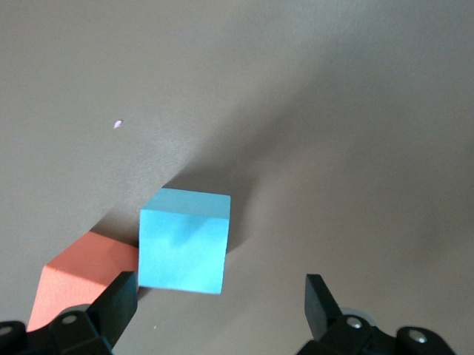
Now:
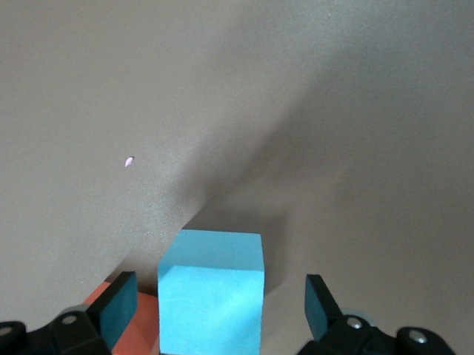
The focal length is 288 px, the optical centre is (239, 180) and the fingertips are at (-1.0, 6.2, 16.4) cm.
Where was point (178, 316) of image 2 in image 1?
[156, 255]
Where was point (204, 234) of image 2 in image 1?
[181, 193]
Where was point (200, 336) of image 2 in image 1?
[172, 272]
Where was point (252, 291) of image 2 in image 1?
[218, 236]
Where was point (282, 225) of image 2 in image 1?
[251, 190]
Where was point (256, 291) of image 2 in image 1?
[221, 236]
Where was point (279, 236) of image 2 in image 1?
[247, 198]
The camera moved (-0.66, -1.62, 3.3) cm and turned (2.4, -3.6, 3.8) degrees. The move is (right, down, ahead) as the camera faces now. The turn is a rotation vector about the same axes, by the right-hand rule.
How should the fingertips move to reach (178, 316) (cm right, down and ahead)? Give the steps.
Match in image 1: (156, 255)
Lens distortion: small
With the camera's turn undone = (156, 255) rotated by (-2.4, 3.6, -3.8) degrees = (180, 272)
Parallax in y = 272 - 316 = -44 px
Pixels from centre = 272 - 180 = 92 px
Depth = (focal length * move down - pixels from centre * move ahead) / parallax = (288 * (-1.62) - 92 * 3.3) / (-44) = (-466.56 - 303.6) / (-44) = -770.16 / (-44) = 17.5 cm
Right of the camera = (x - centre x) * depth / focal length = (178 - 239) * 17.5 / 288 = -3.7 cm
Down from the camera = (y - centre y) * depth / focal length = (316 - 180) * 17.5 / 288 = 8.3 cm
From the fingertips = (right, down, depth) - fingertips = (-3.7, 8.3, 17.5) - (-1.0, 6.2, 16.4) = (-2.7, 2.1, 1.1) cm
Would the fingertips close on that exact spot? no
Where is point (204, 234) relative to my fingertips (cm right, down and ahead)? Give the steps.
Match in image 1: (181, 193)
Lens distortion: small
With the camera's turn undone = (181, 193) rotated by (-2.4, 3.6, -3.8) degrees = (201, 208)
Parallax in y = 208 - 234 = -26 px
Pixels from centre = 208 - 180 = 28 px
Depth = (focal length * move down - pixels from centre * move ahead) / parallax = (288 * (-1.62) - 28 * 3.3) / (-26) = (-466.56 - 92.4) / (-26) = -558.96 / (-26) = 21.5 cm
Right of the camera = (x - centre x) * depth / focal length = (204 - 239) * 21.5 / 288 = -2.6 cm
Down from the camera = (y - centre y) * depth / focal length = (234 - 180) * 21.5 / 288 = 4.0 cm
From the fingertips = (right, down, depth) - fingertips = (-2.6, 4.0, 21.5) - (-1.0, 6.2, 16.4) = (-1.6, -2.2, 5.1) cm
Would the fingertips close on that exact spot? no
